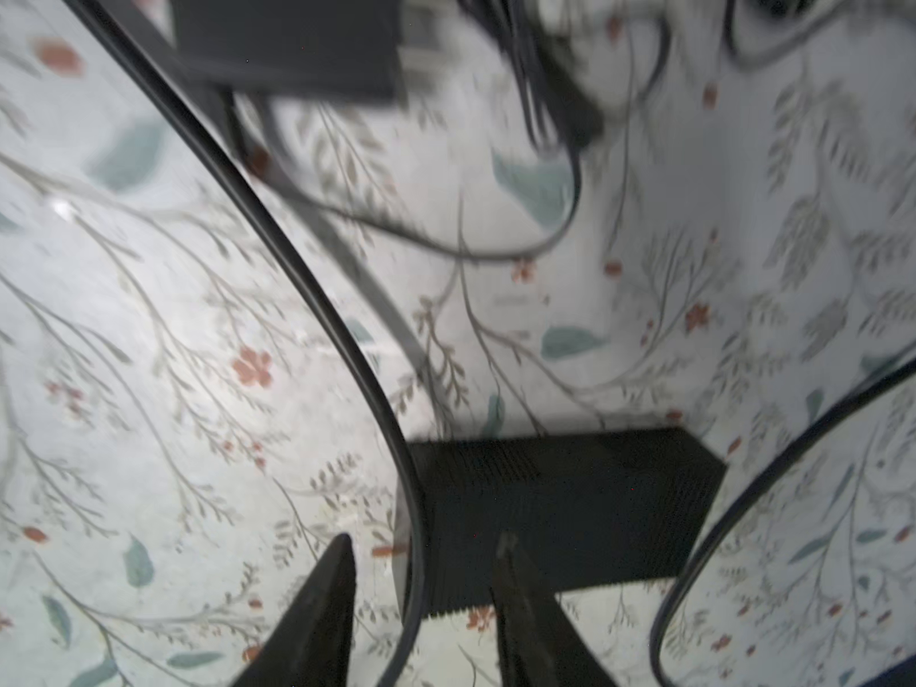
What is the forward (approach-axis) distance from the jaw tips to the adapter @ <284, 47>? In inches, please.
1.6 inches.
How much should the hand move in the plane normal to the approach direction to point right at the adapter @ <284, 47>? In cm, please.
Left: 3.0 centimetres and up: 10.2 centimetres.
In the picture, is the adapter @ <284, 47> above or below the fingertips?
Above.
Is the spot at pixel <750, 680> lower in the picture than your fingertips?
Yes.
